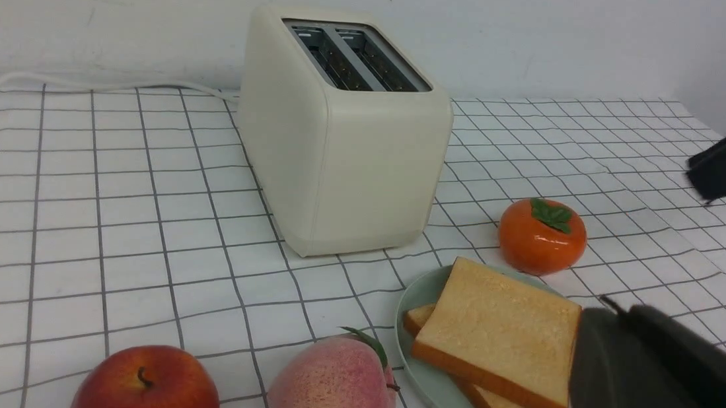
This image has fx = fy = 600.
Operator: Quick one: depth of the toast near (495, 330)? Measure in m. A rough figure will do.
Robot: 0.46 meters.
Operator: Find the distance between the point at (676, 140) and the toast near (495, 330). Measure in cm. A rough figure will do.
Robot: 65 centimeters.
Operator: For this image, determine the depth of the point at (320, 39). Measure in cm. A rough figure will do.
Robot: 55 centimeters.
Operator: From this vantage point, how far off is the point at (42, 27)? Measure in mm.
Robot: 658 millimeters.
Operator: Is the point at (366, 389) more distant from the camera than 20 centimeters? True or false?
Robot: True.
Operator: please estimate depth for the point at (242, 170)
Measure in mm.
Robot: 626 millimeters.
